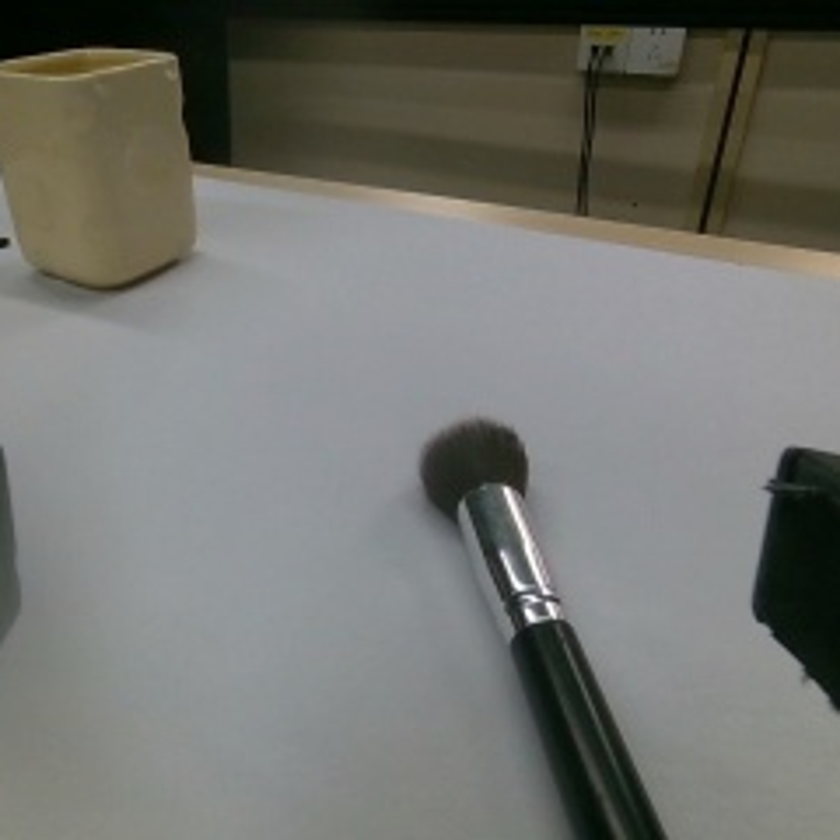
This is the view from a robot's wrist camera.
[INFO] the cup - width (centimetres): 9.4
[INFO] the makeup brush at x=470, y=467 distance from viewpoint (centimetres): 23.2
